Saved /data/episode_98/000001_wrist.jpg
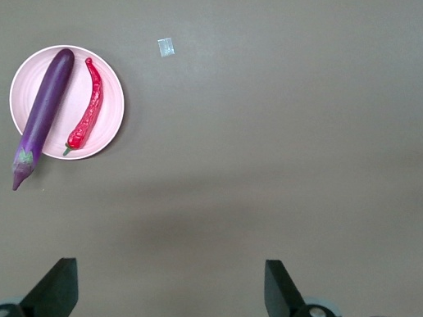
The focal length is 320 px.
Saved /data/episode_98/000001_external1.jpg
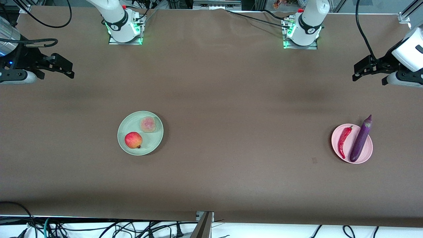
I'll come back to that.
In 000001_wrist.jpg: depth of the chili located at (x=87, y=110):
0.559 metres
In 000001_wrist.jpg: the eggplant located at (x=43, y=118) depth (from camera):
0.527 metres
